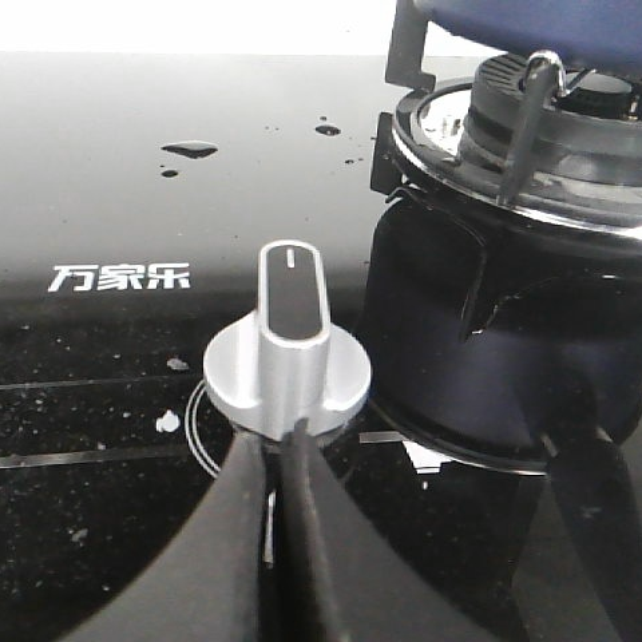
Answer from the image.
Q1. How far forward of the tool tip is the silver knob at pixel (x=286, y=353), along the tool axis, in m? Reply in plain English.
A1. Something like 0.029 m.

Q2. The burner at pixel (x=574, y=127), relative to the gripper: left side or right side? Reply in plain English.
A2. My answer: right.

Q3. Quick one: lateral offset from the jaws to the silver knob at pixel (x=286, y=353), in m? Reply in plain English.
A3. Roughly 0.004 m to the right.

Q4. Should the gripper go up or down in the onboard camera view so it's aimed squarely at the silver knob at pixel (x=286, y=353)? Reply in plain English.
A4. Head up to aim at the silver knob at pixel (x=286, y=353).

Q5. How far past the fingertips, in the pointing direction, is the burner at pixel (x=574, y=127), in m? Reply in plain English.
A5. Roughly 0.172 m.

